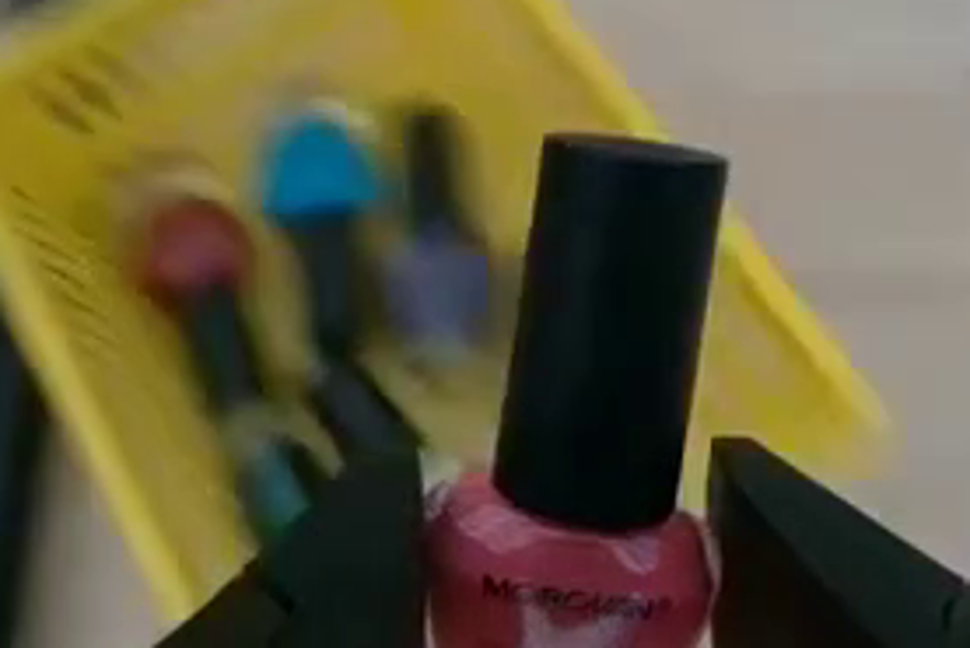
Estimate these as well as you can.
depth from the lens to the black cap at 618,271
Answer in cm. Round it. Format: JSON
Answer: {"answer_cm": 8}
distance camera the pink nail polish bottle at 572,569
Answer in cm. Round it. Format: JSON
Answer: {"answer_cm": 8}
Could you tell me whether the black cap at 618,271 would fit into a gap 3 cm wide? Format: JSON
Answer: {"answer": true}
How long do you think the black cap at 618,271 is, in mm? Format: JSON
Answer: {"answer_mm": 28}
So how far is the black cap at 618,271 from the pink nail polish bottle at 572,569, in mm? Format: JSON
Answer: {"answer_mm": 22}
